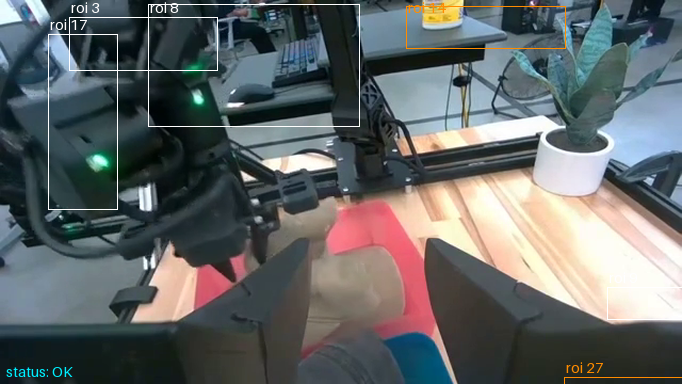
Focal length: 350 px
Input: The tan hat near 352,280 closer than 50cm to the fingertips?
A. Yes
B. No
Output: A
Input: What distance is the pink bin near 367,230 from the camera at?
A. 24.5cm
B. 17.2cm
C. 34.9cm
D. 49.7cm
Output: D
